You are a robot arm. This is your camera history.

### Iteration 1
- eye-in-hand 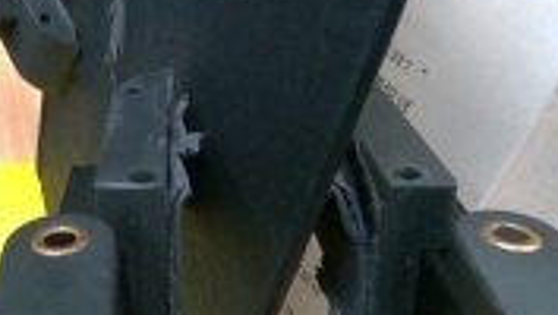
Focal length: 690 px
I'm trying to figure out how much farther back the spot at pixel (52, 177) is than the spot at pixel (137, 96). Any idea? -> approximately 0.127 m

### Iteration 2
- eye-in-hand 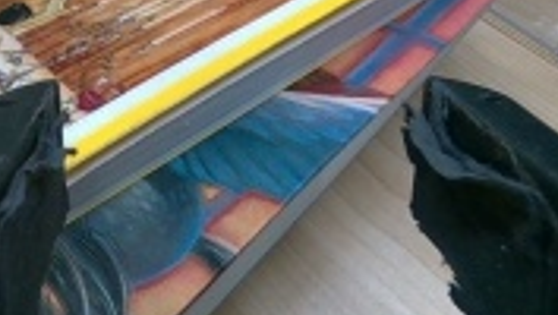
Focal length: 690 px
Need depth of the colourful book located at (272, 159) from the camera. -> approximately 0.175 m
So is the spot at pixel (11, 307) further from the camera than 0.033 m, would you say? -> yes

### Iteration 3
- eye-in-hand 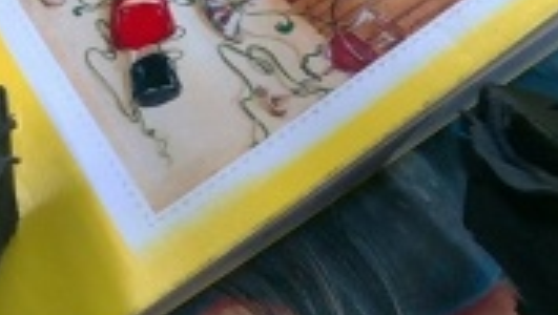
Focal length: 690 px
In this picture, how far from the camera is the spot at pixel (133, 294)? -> approximately 0.096 m
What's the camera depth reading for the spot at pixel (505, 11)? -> approximately 0.110 m

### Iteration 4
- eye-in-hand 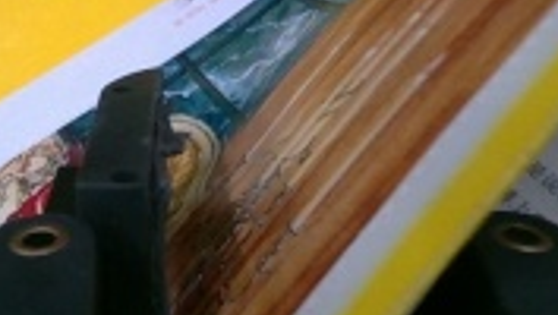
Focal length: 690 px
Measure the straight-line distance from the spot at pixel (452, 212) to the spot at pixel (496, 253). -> approximately 0.012 m
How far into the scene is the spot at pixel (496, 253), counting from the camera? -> approximately 0.074 m
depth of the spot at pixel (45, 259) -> approximately 0.066 m
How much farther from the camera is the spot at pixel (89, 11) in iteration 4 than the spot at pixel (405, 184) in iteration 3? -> 0.035 m

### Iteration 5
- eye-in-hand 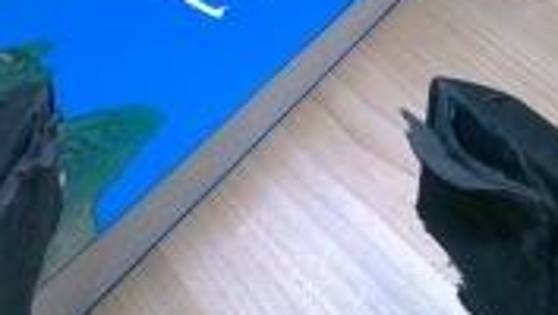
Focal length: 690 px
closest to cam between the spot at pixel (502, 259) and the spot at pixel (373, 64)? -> the spot at pixel (502, 259)
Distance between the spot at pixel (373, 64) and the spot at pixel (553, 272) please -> approximately 0.160 m
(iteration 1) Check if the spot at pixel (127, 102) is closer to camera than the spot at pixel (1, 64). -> yes
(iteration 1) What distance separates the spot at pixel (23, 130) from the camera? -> approximately 0.350 m
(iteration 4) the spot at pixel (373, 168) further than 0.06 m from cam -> yes
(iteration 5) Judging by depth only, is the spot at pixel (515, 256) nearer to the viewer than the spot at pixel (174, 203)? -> yes
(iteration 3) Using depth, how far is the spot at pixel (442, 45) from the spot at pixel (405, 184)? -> approximately 0.025 m
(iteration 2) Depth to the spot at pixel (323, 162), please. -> approximately 0.176 m
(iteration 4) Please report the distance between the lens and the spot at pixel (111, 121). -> approximately 0.087 m
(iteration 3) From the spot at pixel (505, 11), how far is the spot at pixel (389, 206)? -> approximately 0.036 m
